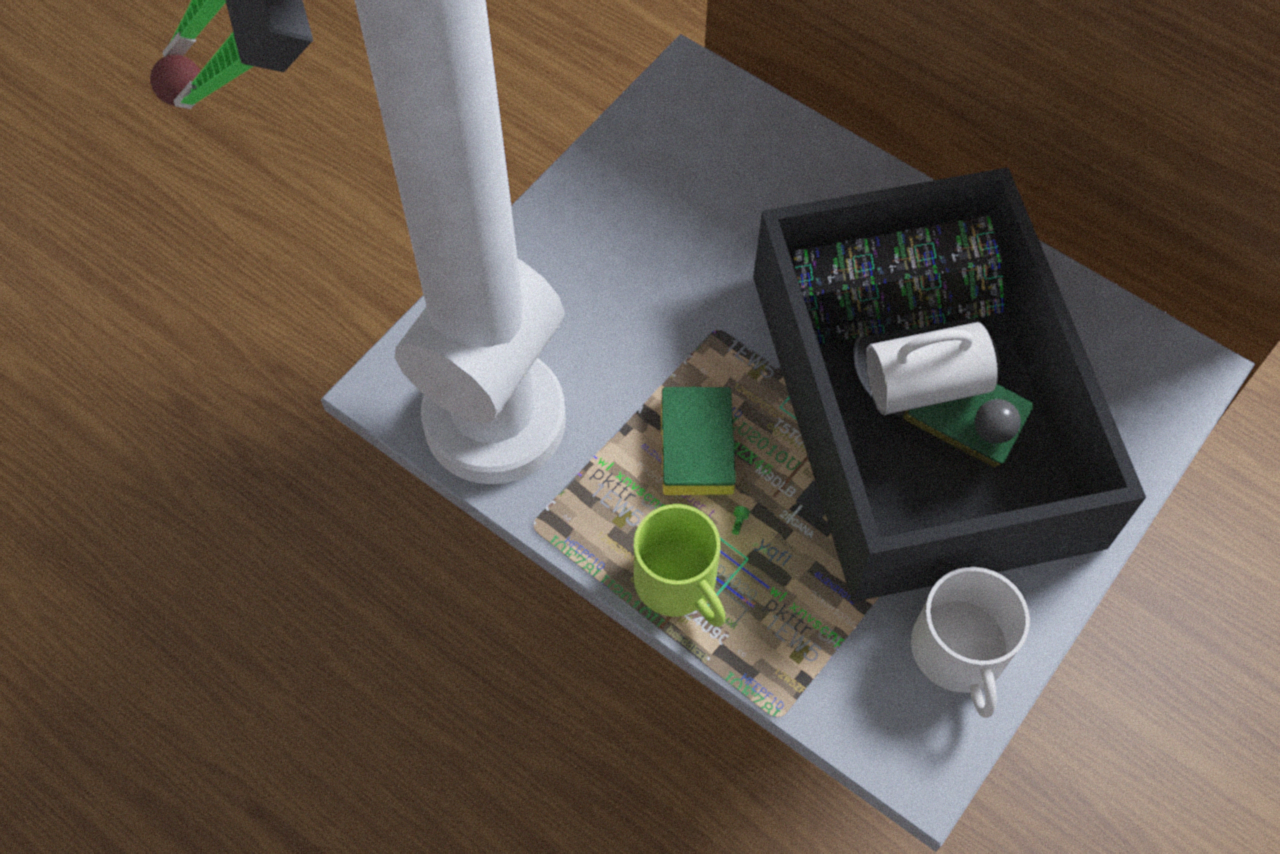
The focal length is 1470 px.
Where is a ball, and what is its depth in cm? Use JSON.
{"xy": [172, 76], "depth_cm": 122.5}
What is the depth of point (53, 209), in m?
2.635
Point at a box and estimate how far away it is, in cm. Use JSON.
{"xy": [902, 280], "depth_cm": 143.7}
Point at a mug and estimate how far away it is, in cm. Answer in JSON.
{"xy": [971, 631], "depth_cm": 139.0}
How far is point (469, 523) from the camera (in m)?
2.355
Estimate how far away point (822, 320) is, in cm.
147.7
